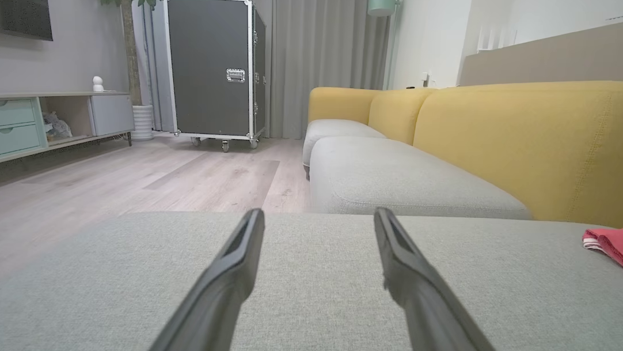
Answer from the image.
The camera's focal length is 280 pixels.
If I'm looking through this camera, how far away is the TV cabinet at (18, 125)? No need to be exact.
Approximately 1.60 meters.
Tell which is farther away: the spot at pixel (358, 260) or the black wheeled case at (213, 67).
The black wheeled case at (213, 67).
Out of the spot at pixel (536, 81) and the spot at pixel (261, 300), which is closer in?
The spot at pixel (261, 300).
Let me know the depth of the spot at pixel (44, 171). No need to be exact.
Approximately 1.81 meters.
